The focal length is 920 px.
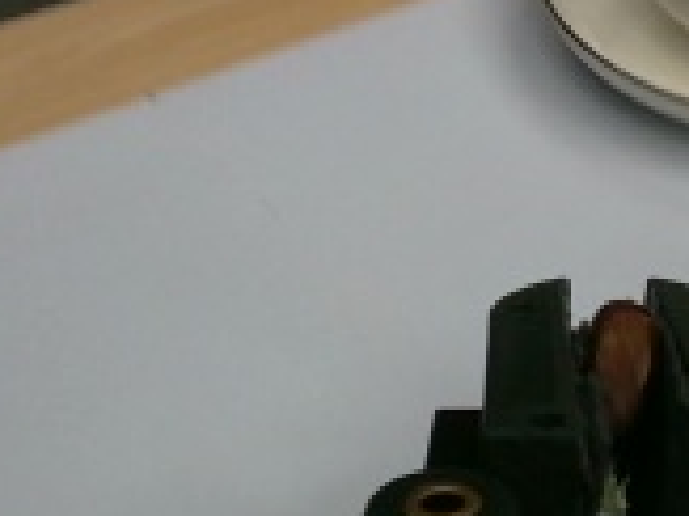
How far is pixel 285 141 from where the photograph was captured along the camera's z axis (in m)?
0.349

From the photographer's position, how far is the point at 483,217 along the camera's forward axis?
319 mm

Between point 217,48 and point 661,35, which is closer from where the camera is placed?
point 661,35

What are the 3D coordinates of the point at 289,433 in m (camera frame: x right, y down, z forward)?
(-0.015, 0.052, 0.276)

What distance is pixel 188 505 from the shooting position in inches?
10.44

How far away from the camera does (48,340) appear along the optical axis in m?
0.305

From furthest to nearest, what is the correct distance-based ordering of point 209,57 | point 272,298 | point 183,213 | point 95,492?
1. point 209,57
2. point 183,213
3. point 272,298
4. point 95,492

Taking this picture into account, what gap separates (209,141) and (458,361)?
13.0cm

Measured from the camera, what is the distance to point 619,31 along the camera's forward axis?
35.8cm

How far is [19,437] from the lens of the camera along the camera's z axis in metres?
0.285

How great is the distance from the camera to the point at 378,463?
0.874 feet

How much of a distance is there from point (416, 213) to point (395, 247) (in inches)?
0.66

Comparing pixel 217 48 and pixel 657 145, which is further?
pixel 217 48

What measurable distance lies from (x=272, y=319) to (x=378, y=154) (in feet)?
0.256

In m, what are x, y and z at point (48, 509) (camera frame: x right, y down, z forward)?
(-0.080, 0.070, 0.270)

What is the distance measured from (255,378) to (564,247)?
11.1cm

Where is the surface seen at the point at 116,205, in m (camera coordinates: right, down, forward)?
(-0.076, -0.017, 0.338)

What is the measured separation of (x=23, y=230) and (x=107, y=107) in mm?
81

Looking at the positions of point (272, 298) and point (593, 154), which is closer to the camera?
point (272, 298)

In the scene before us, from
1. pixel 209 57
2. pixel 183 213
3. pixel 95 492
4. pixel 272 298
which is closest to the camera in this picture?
pixel 95 492

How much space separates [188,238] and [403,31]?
128 millimetres

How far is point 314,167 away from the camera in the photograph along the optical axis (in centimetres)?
34.0

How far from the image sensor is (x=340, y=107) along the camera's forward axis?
0.358m
